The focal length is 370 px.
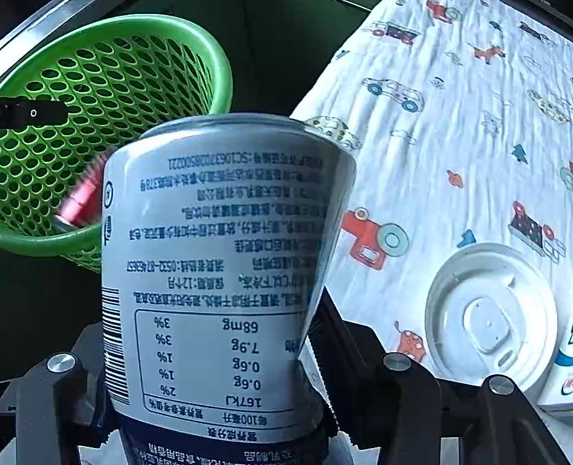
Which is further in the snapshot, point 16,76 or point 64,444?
point 16,76

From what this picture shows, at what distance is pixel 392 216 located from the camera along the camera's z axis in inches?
9.34

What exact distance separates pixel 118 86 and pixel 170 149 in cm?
39.5

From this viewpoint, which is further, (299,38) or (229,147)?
(299,38)

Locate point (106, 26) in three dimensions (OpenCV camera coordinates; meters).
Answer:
(-0.186, -0.220, 0.320)

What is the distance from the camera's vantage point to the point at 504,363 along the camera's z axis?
0.640 ft

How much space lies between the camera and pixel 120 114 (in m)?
0.423

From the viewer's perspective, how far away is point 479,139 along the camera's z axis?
0.862 ft

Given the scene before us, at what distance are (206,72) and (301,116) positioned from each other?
0.110 metres

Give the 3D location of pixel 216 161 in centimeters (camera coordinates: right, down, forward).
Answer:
(-1.3, -1.3, 6.9)

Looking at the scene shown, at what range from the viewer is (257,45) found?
0.746 metres

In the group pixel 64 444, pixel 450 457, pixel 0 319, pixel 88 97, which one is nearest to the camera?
pixel 64 444

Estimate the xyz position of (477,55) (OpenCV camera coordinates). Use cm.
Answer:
(19.7, -16.6, 30.5)

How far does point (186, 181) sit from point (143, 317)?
2.9cm

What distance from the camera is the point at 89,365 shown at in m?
0.078

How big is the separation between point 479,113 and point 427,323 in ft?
0.603

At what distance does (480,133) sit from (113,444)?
336 millimetres

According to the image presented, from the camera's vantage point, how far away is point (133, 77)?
1.244ft

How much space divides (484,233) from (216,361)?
8.73 inches

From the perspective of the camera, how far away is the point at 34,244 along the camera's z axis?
213mm

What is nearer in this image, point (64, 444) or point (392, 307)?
point (64, 444)

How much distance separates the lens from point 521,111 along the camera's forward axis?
0.907 ft

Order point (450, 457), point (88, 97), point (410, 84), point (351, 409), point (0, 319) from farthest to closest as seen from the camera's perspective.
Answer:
point (0, 319)
point (88, 97)
point (410, 84)
point (450, 457)
point (351, 409)
